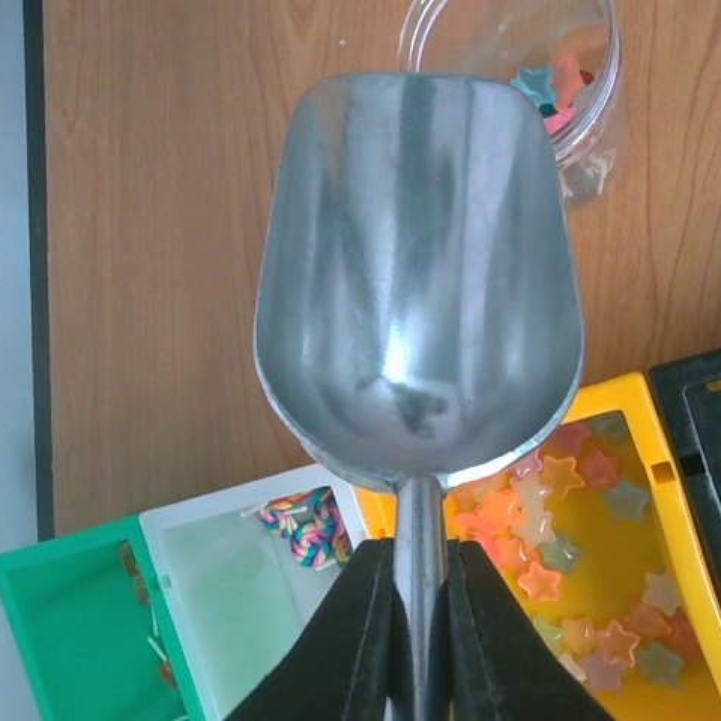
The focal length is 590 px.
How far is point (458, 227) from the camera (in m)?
0.12
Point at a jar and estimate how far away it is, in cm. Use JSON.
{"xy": [488, 38], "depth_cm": 27.9}
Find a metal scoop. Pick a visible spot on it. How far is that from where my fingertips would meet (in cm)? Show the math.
Where the fingertips would meet: pixel (422, 575), depth ~ 9.5 cm
Metal scoop: pixel (418, 341), depth ~ 11.3 cm
Forward = object depth - fingertip depth = 11.3 - 9.5 = 1.8 cm
Right of the fingertips ~ -0.1 cm
Down from the fingertips ~ -3.9 cm
Total distance = sqrt(forward**2 + right**2 + down**2) = sqrt(1.8**2 + (-0.1)**2 + (-3.9)**2) = 4.3 cm
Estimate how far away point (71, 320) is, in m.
0.39
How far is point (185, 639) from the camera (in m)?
0.29
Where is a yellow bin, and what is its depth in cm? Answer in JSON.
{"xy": [628, 539], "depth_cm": 27.7}
